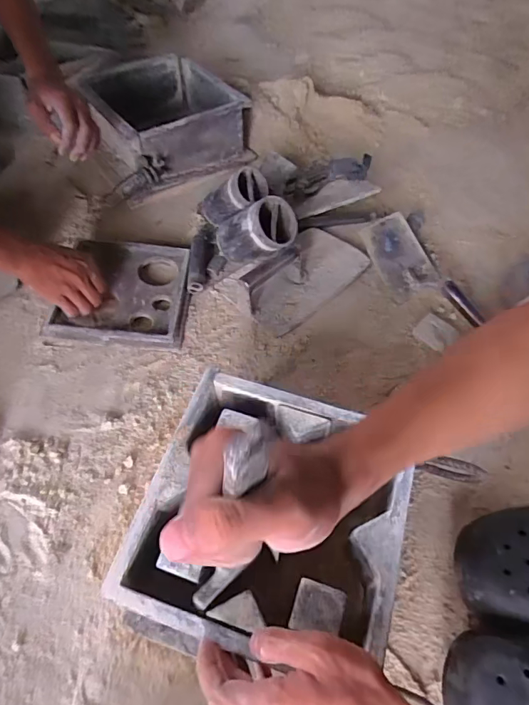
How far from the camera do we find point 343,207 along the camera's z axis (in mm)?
815

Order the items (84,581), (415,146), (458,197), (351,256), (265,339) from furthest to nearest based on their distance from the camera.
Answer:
(415,146)
(458,197)
(351,256)
(265,339)
(84,581)

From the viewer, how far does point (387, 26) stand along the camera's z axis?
1.14m

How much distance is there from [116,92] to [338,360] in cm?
69.4

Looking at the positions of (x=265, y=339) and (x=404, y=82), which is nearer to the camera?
(x=265, y=339)

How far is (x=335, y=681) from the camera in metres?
0.29

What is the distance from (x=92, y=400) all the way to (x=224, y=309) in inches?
8.96

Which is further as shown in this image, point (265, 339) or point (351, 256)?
point (351, 256)

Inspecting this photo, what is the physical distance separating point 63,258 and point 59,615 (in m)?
0.43

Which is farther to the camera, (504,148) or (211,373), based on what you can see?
(504,148)

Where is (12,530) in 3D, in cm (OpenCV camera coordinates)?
(-28.7, 20.3, 51.9)

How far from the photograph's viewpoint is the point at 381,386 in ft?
2.06

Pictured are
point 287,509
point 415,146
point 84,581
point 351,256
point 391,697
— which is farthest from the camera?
point 415,146

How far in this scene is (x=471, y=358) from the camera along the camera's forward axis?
12.16 inches

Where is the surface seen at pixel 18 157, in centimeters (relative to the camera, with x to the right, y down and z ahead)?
(-49.2, -38.9, 90.9)

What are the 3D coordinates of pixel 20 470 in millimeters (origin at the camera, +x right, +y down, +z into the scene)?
(-297, 143, 553)

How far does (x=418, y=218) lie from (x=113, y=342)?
1.853 ft

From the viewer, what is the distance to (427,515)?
1.717 ft

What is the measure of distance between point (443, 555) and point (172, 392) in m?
0.38

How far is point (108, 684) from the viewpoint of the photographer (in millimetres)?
445

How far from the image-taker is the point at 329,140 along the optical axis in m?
0.96

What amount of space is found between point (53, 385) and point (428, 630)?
1.772ft

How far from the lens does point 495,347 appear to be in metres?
0.31
